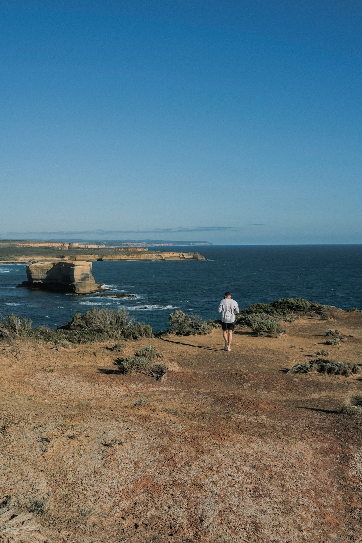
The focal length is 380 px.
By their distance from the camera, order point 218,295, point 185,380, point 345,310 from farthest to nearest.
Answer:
point 218,295 → point 345,310 → point 185,380

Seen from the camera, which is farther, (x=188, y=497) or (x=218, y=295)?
(x=218, y=295)

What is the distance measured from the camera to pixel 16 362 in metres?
10.4

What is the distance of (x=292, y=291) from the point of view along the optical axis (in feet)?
161

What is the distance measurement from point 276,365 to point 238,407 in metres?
4.59

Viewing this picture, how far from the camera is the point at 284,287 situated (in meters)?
53.2

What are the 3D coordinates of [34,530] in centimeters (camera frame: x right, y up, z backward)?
(-160, -283, -411)

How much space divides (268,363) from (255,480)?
7.17 metres

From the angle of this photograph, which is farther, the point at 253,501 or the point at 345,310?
the point at 345,310

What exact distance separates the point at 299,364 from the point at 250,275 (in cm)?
6124

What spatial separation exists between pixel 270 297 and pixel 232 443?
38808mm

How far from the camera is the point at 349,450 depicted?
618 cm

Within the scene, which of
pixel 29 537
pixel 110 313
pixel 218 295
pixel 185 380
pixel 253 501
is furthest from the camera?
pixel 218 295

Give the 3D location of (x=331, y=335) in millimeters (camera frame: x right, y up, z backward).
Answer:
(6725, -2841, -16828)

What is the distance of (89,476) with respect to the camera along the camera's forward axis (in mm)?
5289

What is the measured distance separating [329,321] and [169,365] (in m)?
12.6

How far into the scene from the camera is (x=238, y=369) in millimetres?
11281

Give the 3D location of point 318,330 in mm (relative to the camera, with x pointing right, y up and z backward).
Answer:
(6658, -2863, -18203)

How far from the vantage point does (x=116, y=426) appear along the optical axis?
6543 millimetres

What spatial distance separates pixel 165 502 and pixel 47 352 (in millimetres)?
8566

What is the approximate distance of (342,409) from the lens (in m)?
7.86

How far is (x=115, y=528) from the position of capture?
4375 millimetres

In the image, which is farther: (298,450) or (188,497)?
(298,450)
